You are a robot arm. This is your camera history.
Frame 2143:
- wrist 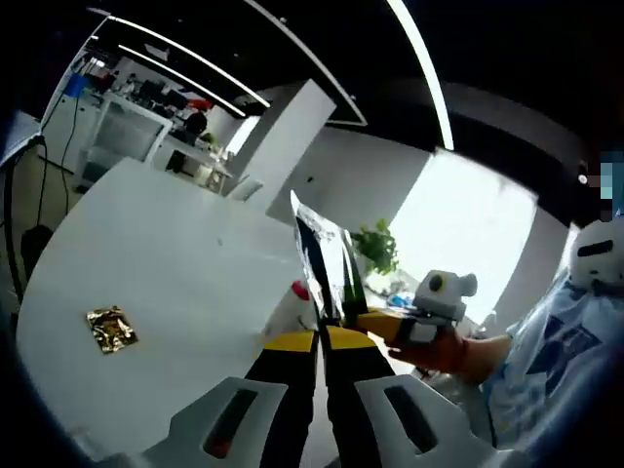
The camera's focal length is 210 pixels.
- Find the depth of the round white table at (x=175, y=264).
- 0.35m.
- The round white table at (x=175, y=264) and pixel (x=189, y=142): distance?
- 3.73m.
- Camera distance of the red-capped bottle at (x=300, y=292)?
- 0.30m.
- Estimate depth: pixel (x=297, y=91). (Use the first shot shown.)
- 2.57m.
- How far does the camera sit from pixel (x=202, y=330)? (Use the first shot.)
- 0.26m.
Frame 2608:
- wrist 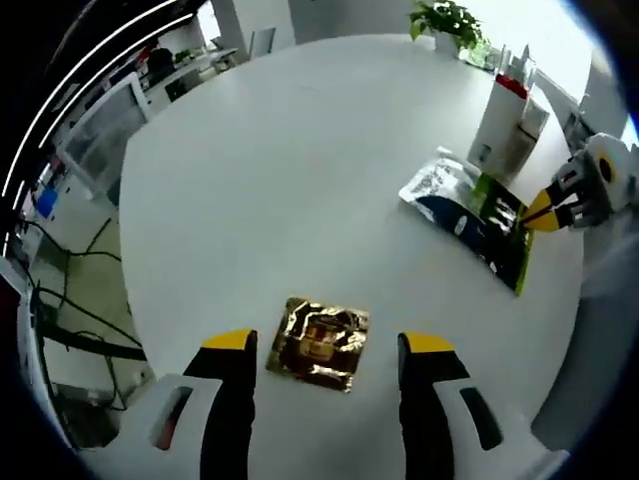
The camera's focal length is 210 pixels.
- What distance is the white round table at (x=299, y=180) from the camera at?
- 0.21m.
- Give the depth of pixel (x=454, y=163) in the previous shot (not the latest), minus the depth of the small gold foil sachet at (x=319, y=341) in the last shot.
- 2.16m.
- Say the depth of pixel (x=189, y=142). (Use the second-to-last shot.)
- 2.98m.
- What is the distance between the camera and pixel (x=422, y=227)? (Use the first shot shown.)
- 2.42m.
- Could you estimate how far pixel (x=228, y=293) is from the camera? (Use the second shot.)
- 0.16m.
